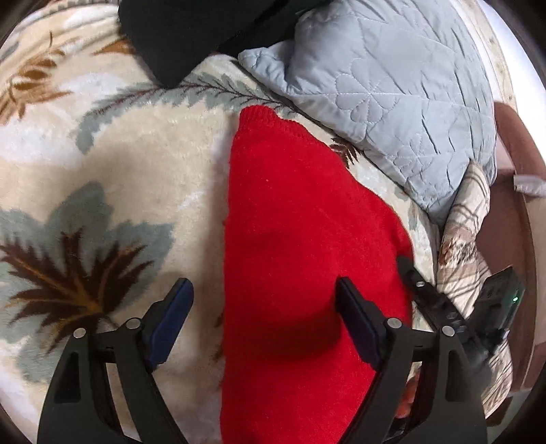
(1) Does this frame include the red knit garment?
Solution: Yes.
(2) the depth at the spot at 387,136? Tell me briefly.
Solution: Its depth is about 8.3 in.
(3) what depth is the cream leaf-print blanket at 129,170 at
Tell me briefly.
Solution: About 4.5 in from the camera.
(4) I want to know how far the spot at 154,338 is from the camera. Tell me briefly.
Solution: That's 2.5 in.
